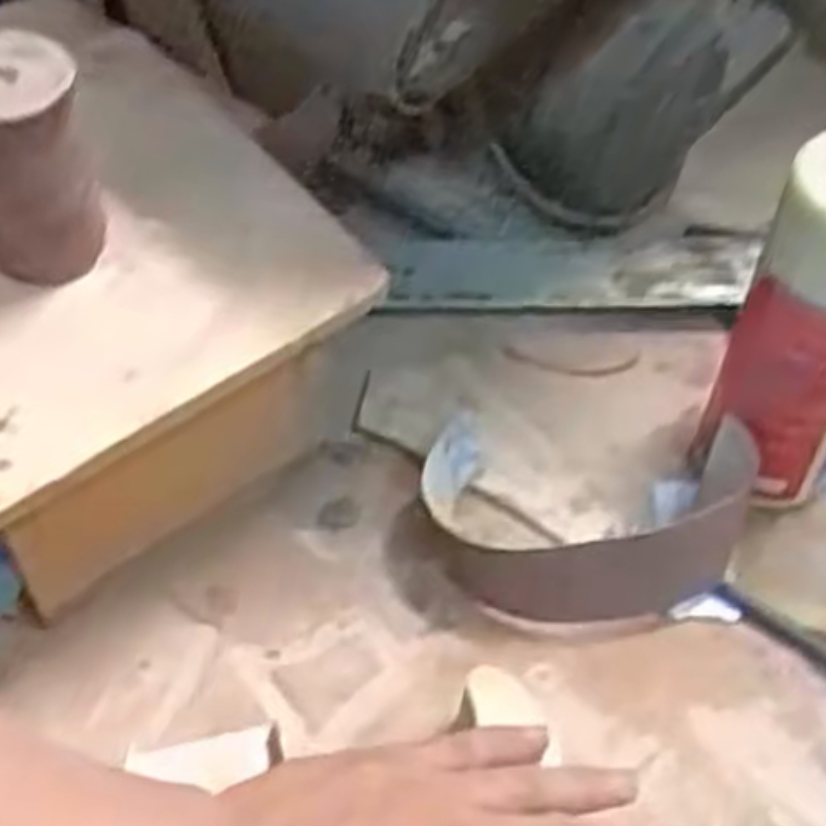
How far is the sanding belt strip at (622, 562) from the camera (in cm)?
61.2
